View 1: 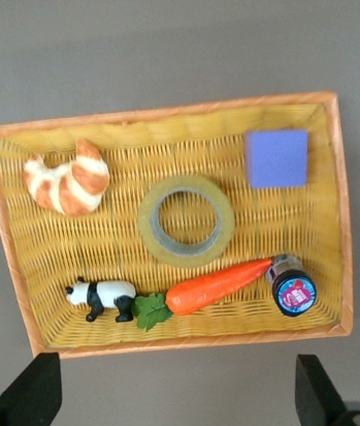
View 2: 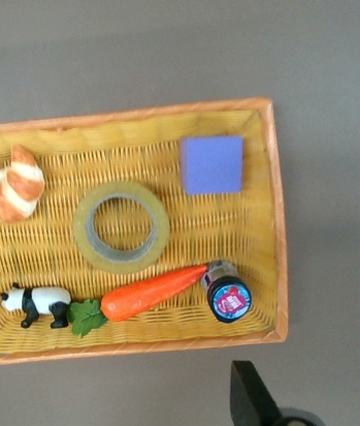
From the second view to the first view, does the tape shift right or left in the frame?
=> right
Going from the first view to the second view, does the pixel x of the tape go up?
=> no
